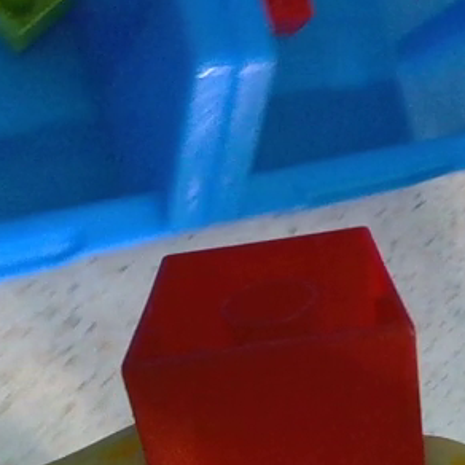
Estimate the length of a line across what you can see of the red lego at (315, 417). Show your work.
Physical size ≈ 3.3 cm
Opposite edges: (142, 442), (418, 403)
Size in pixels = sqrt((418 - 142)^2 + (442 - 403)^2) = 279 px
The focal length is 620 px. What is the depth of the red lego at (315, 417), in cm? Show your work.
Distance = focal length * physical size / size in pixels = 620 * 3.3 / 279 = 7.3 cm
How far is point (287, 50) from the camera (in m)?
0.291
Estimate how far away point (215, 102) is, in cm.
16.4
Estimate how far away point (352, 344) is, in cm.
7.0
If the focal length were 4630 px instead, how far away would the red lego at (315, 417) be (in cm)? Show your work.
Distance = focal length * physical size / size in pixels = 4630 * 3.3 / 279 = 54.8 cm
